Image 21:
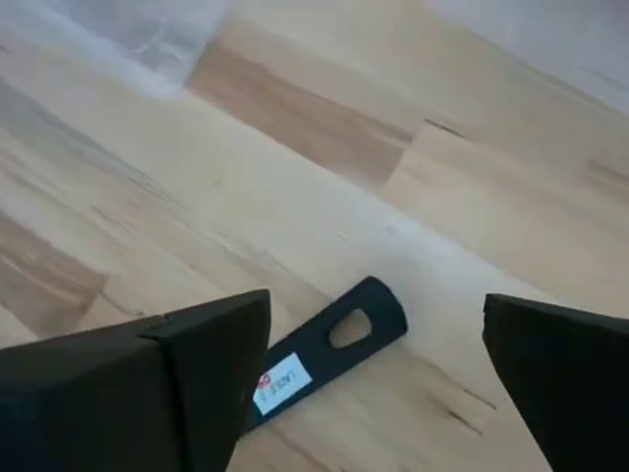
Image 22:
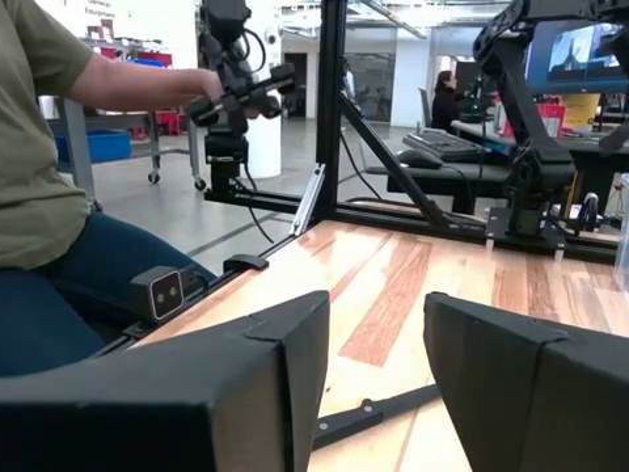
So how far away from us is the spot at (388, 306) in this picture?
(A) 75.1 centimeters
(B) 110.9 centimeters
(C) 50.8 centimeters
(C) 50.8 centimeters
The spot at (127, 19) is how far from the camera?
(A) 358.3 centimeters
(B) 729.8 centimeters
(A) 358.3 centimeters
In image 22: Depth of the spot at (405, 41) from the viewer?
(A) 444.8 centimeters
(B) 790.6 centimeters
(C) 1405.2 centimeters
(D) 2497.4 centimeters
(A) 444.8 centimeters
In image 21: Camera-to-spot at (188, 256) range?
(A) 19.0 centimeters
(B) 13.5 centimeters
(A) 19.0 centimeters
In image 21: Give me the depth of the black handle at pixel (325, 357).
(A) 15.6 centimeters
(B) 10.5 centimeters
(A) 15.6 centimeters
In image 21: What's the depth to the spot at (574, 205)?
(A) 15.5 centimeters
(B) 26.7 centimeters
(A) 15.5 centimeters
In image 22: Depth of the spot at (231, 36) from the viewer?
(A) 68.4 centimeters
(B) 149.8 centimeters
(A) 68.4 centimeters
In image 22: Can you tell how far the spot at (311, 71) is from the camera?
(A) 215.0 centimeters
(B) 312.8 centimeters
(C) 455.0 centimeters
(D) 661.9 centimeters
(C) 455.0 centimeters
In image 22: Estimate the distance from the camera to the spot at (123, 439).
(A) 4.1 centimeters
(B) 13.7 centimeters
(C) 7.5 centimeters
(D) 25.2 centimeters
(A) 4.1 centimeters
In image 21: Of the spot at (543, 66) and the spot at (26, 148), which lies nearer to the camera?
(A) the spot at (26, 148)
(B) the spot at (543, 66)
(B) the spot at (543, 66)
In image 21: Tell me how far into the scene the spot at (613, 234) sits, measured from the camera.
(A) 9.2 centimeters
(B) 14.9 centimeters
(B) 14.9 centimeters
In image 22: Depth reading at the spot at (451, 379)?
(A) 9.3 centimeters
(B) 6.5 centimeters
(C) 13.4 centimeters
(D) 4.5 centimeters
(A) 9.3 centimeters
